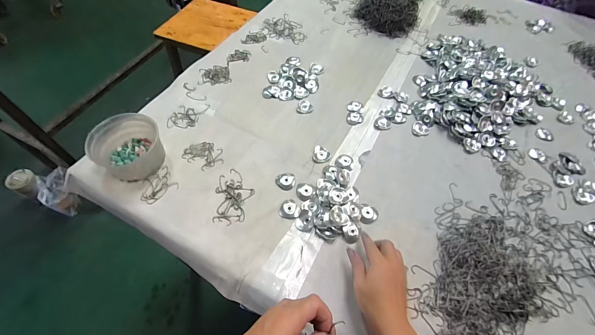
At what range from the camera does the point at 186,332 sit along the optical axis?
1071 millimetres

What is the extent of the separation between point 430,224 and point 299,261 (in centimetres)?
24.5

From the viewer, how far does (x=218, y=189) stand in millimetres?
508

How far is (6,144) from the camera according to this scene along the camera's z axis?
139.2 centimetres

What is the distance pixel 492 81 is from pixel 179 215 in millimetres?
737

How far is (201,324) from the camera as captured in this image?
1091mm

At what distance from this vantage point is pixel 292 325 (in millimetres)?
265

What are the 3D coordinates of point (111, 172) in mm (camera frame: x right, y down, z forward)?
(-345, 9, 515)

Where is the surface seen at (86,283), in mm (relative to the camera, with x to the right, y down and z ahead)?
(-861, 472, 1134)

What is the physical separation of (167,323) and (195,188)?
867mm

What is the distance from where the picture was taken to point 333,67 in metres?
0.704

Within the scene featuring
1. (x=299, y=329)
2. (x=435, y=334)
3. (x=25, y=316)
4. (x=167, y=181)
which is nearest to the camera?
(x=299, y=329)

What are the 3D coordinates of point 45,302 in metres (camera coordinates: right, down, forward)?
(-0.983, 0.527, 1.085)

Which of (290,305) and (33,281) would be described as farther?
(33,281)

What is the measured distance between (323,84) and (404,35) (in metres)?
0.338

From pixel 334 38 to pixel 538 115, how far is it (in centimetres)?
53.0

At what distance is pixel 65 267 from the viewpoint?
1.156 meters

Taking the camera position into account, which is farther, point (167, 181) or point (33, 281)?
point (33, 281)

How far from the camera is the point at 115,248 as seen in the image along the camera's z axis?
47.12 inches

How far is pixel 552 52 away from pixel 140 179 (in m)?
1.137

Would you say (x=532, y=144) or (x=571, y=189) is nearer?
(x=571, y=189)

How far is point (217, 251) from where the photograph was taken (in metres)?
0.447

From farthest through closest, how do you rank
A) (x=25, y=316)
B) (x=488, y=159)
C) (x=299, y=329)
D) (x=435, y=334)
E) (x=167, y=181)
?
(x=25, y=316), (x=488, y=159), (x=167, y=181), (x=435, y=334), (x=299, y=329)
